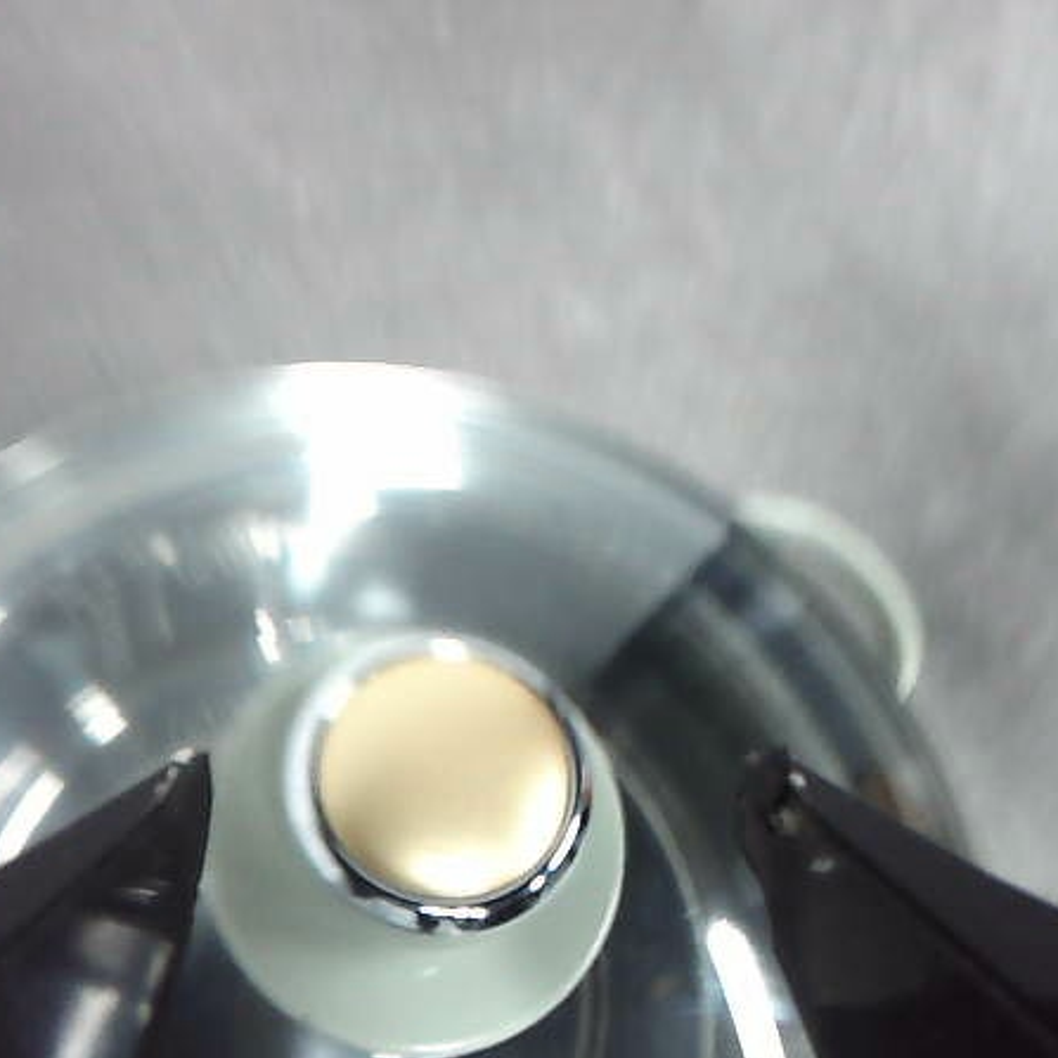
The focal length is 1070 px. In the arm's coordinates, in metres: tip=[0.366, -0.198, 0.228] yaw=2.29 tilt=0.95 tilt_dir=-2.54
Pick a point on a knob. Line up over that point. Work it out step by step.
Knob: at (443, 791)
Going straight down, the gripper lands at: (451, 853)
Gap right in the image ≈ -0.001 m
Gap up in the image ≈ 0.009 m
Image right, in the arm's axes = (cos(yaw), sin(yaw)) = (cos(2.29), sin(2.29)) = (-0.659, 0.752)
Image up, in the arm's axes = (-sin(yaw), cos(yaw)) = (-0.752, -0.659)
Move = gap right × image right + gap up × image up = -0.001 × (-0.659, 0.752) + 0.009 × (-0.752, -0.659) = (-0.006, -0.007) m
Target = tip + move = (0.366, -0.198) + (-0.006, -0.007) = (0.360, -0.205) m
Distance to move = √((-0.006)² + (-0.007)²) = 0.009 m
Lined up already (within 0.02 m)? 0.009 < 0.02, so yes
